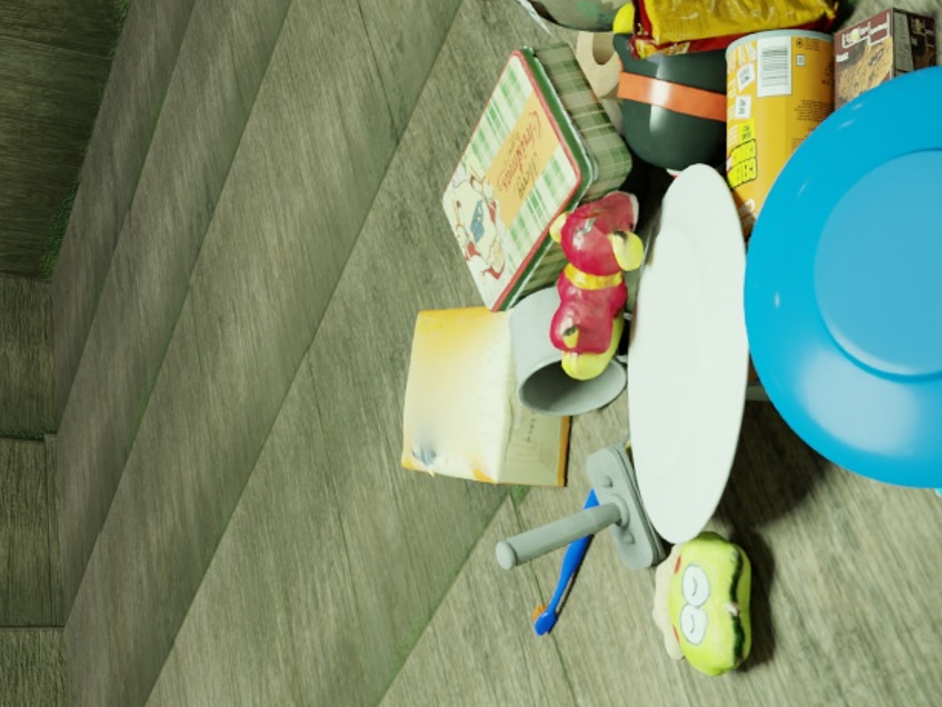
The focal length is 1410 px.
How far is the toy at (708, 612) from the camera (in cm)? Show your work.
Edges: (708, 531), (708, 676)
Real size across the view: about 9.4 cm
Size in pixels = 676 - 531 = 145 px
Distance = focal length * real size / size in pixels = 1410 * 9.4 / 145 = 91.4 cm
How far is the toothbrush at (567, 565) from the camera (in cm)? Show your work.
Edges: (598, 499), (538, 637)
Real size across the view: about 11.6 cm
Size in pixels = sqrt((598 - 538)^2 + (637 - 499)^2) = 150 px
Distance = focal length * real size / size in pixels = 1410 * 11.6 / 150 = 109.0 cm
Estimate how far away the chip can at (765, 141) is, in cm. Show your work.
Edges: (746, 35), (746, 232)
Real size across the view: about 12.0 cm
Size in pixels = 232 - 35 = 197 px
Distance = focal length * real size / size in pixels = 1410 * 12.0 / 197 = 85.9 cm
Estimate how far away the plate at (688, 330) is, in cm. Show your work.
Edges: (690, 167), (688, 540)
Real size across the view: about 24.0 cm
Size in pixels = sqrt((690 - 688)^2 + (540 - 167)^2) = 373 px
Distance = focal length * real size / size in pixels = 1410 * 24.0 / 373 = 90.7 cm
